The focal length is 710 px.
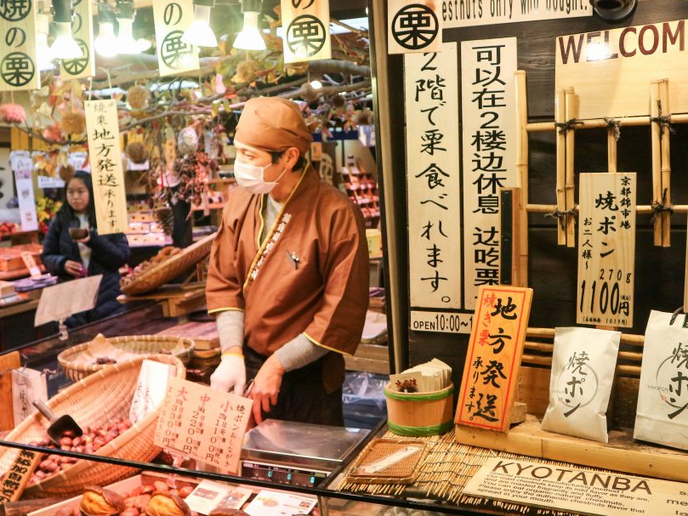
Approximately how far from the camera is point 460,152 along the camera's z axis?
8.79 ft

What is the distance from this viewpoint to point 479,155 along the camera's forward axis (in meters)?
2.66

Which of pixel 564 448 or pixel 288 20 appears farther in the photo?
pixel 288 20

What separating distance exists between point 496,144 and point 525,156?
19 cm

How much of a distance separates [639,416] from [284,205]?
5.58 ft

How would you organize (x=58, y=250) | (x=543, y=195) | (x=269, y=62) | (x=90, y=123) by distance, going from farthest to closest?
(x=58, y=250)
(x=269, y=62)
(x=90, y=123)
(x=543, y=195)

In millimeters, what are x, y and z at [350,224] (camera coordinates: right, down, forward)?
(31, -145, 3082)

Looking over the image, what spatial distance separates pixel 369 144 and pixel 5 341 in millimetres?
5083

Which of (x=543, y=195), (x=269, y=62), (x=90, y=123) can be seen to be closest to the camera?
(x=543, y=195)

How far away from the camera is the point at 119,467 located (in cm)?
240

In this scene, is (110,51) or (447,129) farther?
(110,51)

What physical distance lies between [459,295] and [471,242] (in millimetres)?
221

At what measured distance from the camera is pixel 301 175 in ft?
10.4

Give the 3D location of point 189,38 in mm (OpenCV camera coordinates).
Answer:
(-633, -899, 2918)

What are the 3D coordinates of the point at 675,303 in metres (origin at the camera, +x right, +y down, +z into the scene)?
(1.17, 0.16, 2.44)

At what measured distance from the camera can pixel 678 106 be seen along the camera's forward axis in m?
2.26

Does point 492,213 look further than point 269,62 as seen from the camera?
No

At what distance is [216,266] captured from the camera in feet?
10.9

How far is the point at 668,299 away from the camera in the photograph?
8.05 feet

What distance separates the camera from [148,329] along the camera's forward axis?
16.5 feet

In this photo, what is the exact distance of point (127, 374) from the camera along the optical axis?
126 inches

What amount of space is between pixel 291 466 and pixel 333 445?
0.18 m

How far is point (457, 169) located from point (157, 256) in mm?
3959
